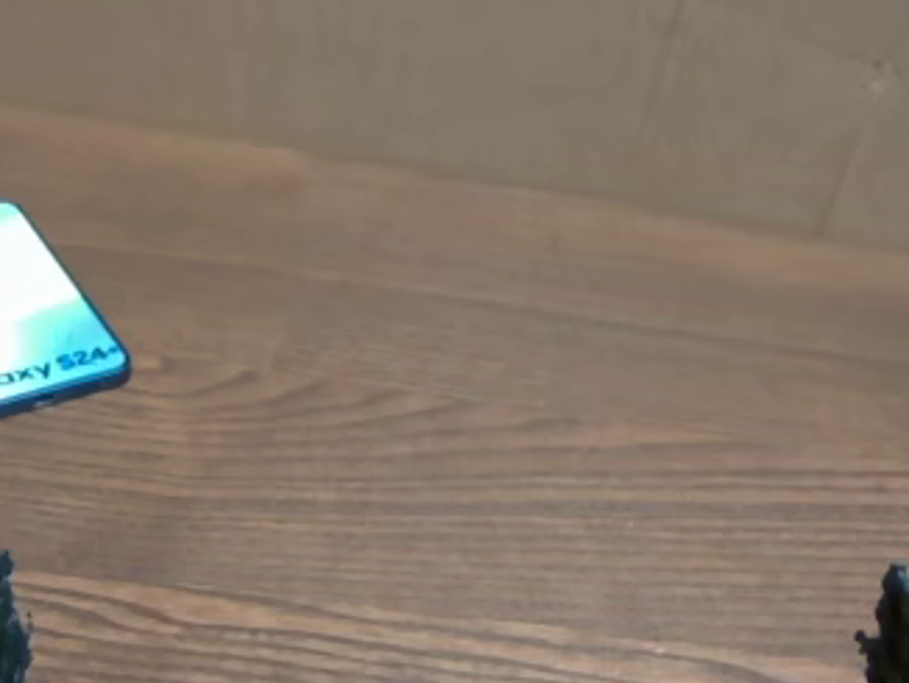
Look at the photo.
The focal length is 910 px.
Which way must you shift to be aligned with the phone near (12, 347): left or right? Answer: Left, that's it.
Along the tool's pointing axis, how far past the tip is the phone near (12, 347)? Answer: 9.9 inches.
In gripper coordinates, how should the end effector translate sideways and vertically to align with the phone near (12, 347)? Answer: You'd move 7.1 inches left and 4.3 inches down.
